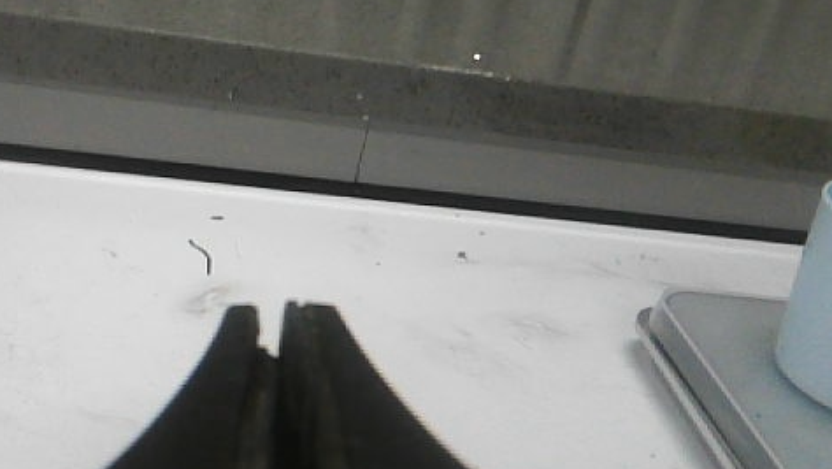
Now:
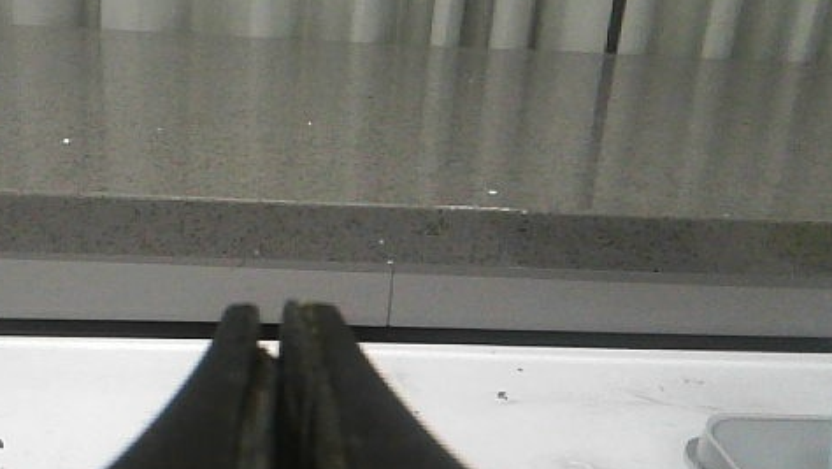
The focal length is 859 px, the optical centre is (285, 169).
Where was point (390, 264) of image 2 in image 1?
[365, 120]
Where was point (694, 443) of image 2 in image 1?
[646, 312]
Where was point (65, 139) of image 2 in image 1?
out of view
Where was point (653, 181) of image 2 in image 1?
[638, 61]
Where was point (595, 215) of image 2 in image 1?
[578, 87]
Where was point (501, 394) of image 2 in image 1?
[461, 254]
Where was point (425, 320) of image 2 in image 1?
[393, 179]
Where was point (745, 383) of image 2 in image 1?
[698, 265]
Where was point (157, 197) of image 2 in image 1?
[130, 27]
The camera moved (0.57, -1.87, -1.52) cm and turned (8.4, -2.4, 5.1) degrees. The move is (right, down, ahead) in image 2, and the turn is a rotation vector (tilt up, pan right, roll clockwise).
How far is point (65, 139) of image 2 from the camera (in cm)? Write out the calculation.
Match in image 1: out of view, so can't triangulate
Depth ≈ 63.3 cm
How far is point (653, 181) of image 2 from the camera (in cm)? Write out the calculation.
Match in image 1: (638, 61)
Lens distortion: small
Corrected for the turn = (638, 61) rotated by (-8.4, 2.4, -5.1) degrees = (671, 154)
Disparity in y = 154 - 181 = -27 px
Pixels from centre = 154 - 169 = -15 px
Depth = (focal length · move down - pixels from centre · move ahead) / disparity = (859 · (-1.87) - (-15) · (-1.52)) / (-27) = (-1606.33 - 22.8) / (-27) = -1629.13 / (-27) = 60.3 cm
